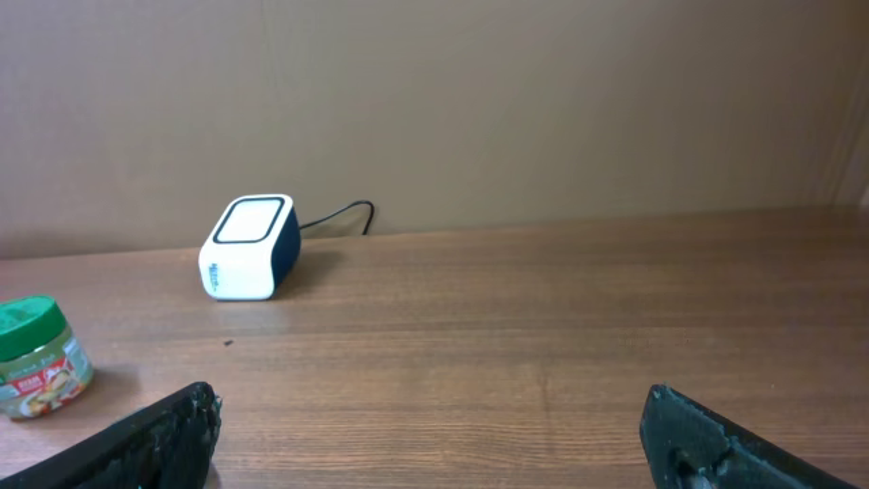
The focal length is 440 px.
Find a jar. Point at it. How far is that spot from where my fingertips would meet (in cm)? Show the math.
Where the fingertips would meet: at (429, 405), depth: about 9.5 cm
Jar: at (46, 371), depth: about 35.7 cm
Forward = object depth - fingertip depth = 35.7 - 9.5 = 26.2 cm
Right of the fingertips: about -31.3 cm
Down from the fingertips: about 7.0 cm
Total distance = sqrt(forward^2 + right^2 + down^2) = sqrt(26.2^2 + (-31.3)^2 + 7.0^2) = 41.4 cm
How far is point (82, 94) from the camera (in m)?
0.586
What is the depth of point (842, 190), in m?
0.595
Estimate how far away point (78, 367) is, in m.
0.381
